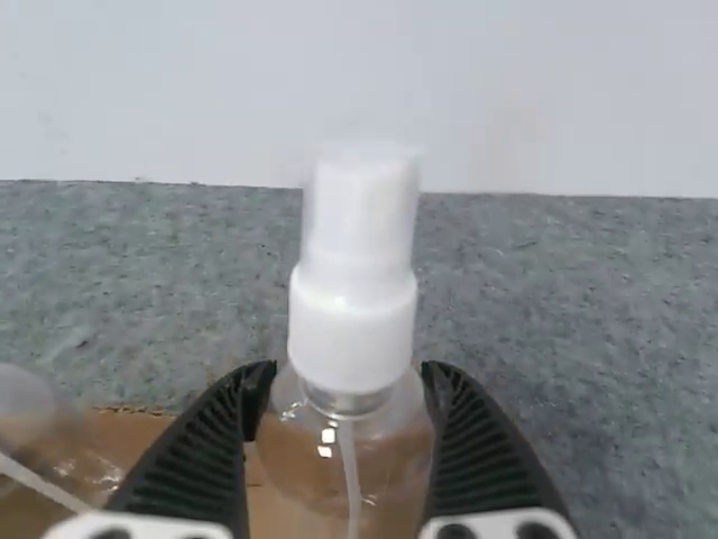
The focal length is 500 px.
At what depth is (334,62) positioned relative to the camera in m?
0.302

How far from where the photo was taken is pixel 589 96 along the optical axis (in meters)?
0.313

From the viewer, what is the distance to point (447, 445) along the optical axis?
97 mm

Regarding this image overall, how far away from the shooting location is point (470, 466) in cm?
9.1

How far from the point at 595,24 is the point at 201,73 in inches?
9.04

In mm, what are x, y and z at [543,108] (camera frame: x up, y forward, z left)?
(102, 320, -110)

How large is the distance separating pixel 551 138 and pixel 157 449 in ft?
1.033

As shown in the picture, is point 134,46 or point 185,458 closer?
point 185,458

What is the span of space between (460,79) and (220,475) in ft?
0.912

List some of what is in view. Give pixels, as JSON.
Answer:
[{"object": "capped bottle", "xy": [349, 327]}]

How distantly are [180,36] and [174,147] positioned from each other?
0.264 ft

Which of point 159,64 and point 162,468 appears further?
point 159,64

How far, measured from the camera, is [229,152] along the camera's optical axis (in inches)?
13.86

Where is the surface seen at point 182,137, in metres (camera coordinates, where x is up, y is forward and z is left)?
(0.090, 0.345, 0.127)

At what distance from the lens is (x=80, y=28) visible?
0.291m

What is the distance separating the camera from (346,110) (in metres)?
0.326

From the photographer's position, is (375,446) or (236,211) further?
(236,211)

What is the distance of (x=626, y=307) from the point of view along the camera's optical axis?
0.954ft
